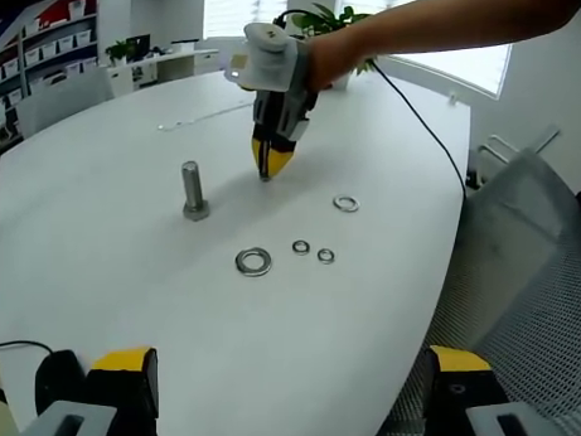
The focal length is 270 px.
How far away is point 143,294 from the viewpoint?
0.208 metres

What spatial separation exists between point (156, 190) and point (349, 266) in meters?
0.269

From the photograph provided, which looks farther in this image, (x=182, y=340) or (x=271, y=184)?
(x=271, y=184)

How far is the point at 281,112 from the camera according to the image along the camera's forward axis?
331mm

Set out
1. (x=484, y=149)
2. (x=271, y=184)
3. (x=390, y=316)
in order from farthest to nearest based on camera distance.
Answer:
1. (x=484, y=149)
2. (x=271, y=184)
3. (x=390, y=316)

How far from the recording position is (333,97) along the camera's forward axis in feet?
2.820

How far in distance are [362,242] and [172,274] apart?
205 mm

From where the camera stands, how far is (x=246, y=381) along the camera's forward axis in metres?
0.164

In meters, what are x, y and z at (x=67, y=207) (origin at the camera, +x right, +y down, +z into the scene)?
(-0.327, -0.023, 0.291)

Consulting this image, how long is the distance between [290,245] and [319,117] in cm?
46.5

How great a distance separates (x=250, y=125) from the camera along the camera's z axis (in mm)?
554

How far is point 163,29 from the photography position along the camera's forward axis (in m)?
3.357

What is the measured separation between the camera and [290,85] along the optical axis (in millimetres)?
261

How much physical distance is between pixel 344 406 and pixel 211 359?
10.6 centimetres

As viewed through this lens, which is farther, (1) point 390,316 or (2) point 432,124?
(2) point 432,124

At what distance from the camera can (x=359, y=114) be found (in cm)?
72.6

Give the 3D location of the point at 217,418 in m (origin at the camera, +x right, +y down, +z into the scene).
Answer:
(-0.049, 0.136, 0.138)
